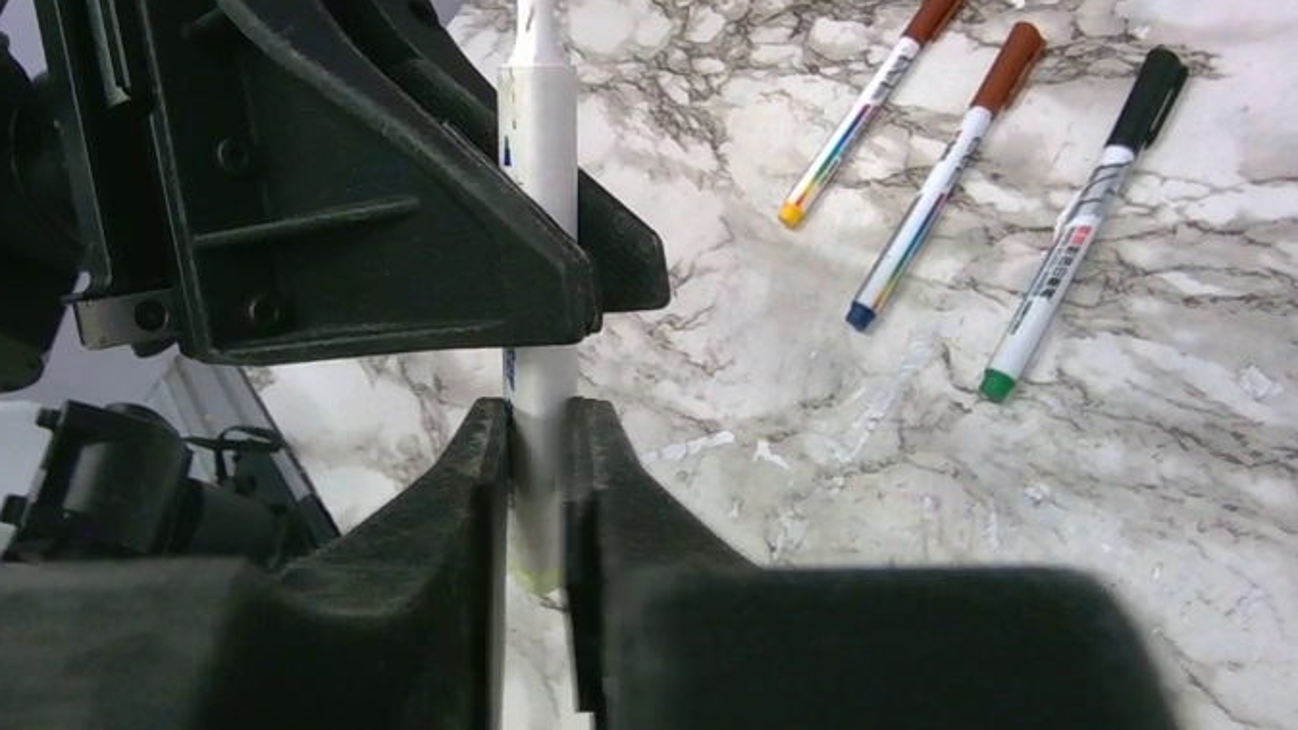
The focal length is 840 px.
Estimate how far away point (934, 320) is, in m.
0.315
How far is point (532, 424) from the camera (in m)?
0.135
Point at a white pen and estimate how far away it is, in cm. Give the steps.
Pixel: (1023, 47)
Endpoints: (857, 327), (1034, 27)
Apparent span = √((1034 − 857)² + (327 − 27)²) = 348 px
True span ≈ 14.2 cm
Distance from the camera = focal length × true span / apparent span = 840 × 14.2 / 348 = 34.3 cm
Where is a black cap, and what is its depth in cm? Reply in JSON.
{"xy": [1164, 74], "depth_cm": 29.3}
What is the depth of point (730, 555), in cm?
8.2
